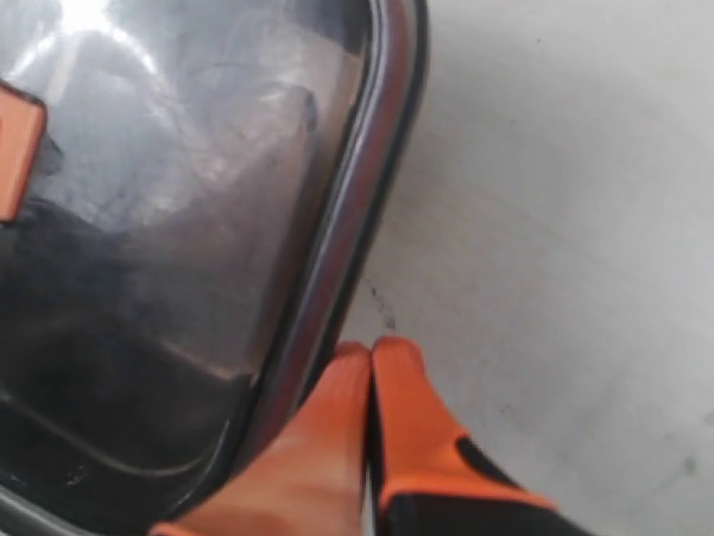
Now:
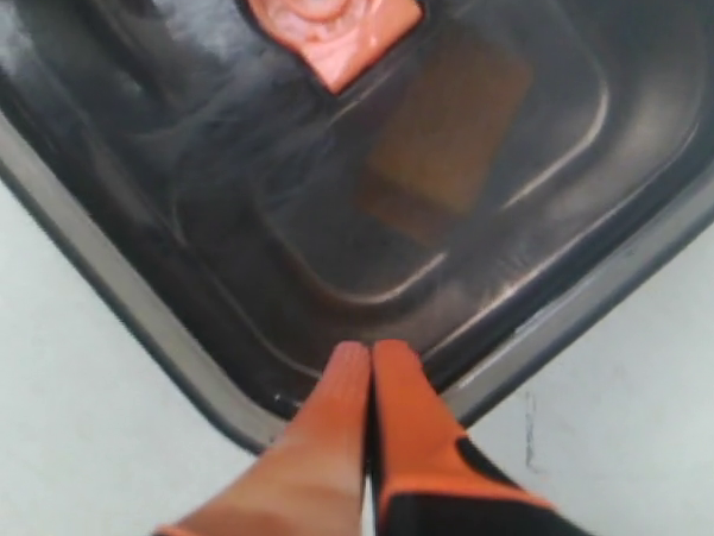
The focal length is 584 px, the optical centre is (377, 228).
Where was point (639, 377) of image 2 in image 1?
[526, 416]
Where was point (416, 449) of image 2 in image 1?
on the gripper
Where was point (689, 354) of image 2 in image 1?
[575, 379]
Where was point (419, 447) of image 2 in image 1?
on the gripper
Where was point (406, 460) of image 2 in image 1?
on the gripper
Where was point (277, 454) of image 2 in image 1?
on the gripper
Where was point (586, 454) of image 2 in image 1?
hidden
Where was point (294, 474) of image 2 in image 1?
on the gripper
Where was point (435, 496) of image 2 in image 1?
on the gripper
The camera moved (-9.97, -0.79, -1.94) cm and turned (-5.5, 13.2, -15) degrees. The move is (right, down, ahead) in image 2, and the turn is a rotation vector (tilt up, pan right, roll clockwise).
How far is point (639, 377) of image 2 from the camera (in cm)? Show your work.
Same point in image 1: (526, 416)
Lens distortion: small
Corrected for the turn = (526, 416) rotated by (5.5, -13.2, 15) degrees = (344, 366)
Shift in x = 344 - 639 = -295 px
Pixels from centre = 344 - 377 = -33 px
Depth = (focal length * move right - pixels from centre * move ahead) / shift = (584 * (-9.97) - (-33) * (-1.94)) / (-295) = (-5822.48 - 64.02) / (-295) = -5886.5 / (-295) = 20.0 cm
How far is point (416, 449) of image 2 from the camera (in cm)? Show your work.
Same point in image 1: it moves with the camera, so can't triangulate
Depth ~ 7.8 cm
